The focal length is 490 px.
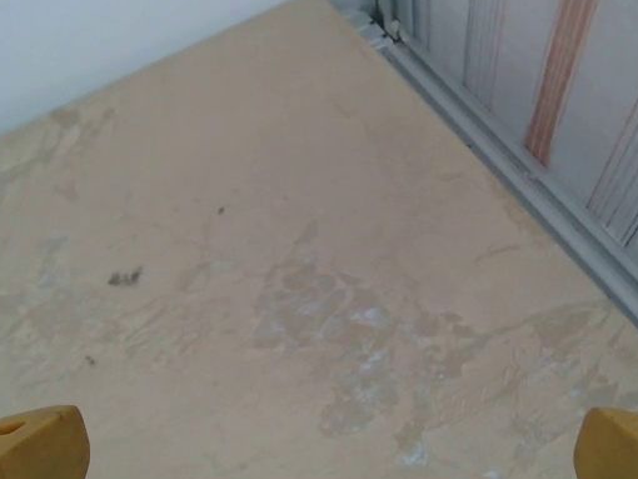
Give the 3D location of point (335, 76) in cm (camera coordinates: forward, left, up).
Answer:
(51.2, -1.8, 16.7)

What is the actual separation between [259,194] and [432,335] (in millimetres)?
199

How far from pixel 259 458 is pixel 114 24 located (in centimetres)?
47.2

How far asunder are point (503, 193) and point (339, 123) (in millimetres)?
168

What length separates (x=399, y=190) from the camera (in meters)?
0.422

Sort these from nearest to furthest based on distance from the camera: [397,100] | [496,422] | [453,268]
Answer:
[496,422]
[453,268]
[397,100]

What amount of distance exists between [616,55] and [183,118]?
1.288ft

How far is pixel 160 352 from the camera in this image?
382 mm

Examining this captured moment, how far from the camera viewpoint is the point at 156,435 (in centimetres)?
34.8

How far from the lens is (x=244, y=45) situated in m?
0.567

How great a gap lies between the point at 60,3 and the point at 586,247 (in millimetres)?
545

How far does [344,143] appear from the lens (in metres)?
0.461

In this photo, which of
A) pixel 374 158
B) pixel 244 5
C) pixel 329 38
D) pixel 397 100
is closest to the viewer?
pixel 374 158

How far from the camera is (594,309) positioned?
13.31 inches

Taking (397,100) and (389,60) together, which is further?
(389,60)

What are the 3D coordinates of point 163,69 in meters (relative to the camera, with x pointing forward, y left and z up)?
(0.572, 0.179, 0.195)

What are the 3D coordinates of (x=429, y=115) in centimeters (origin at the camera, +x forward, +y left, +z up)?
(46.1, -10.4, 11.5)

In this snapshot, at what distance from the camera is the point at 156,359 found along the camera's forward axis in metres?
0.379

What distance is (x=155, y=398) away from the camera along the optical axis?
36.3 centimetres

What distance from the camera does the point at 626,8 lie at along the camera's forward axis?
308 mm

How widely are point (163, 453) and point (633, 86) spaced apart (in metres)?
0.408

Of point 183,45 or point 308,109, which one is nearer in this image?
point 308,109

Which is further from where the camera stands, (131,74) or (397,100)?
(131,74)
